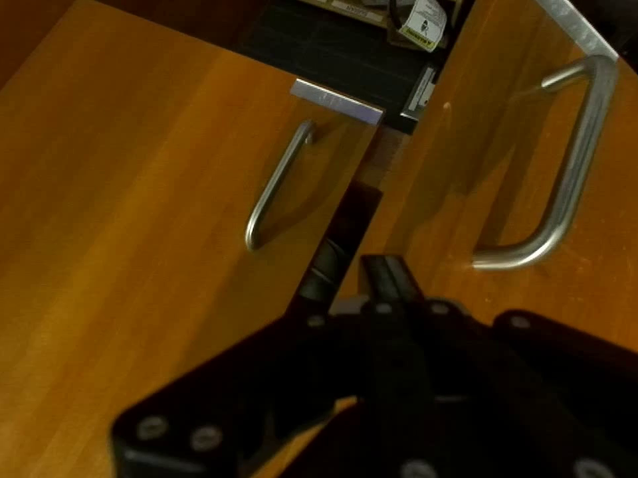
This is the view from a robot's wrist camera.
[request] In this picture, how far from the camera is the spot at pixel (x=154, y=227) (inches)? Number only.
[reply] 13.9
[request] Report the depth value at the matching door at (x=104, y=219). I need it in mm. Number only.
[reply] 353
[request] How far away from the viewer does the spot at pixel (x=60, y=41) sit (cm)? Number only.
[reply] 41.8
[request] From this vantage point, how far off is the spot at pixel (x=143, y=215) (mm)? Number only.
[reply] 356
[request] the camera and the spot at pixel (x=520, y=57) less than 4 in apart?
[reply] nope
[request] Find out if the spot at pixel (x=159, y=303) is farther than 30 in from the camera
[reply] nope
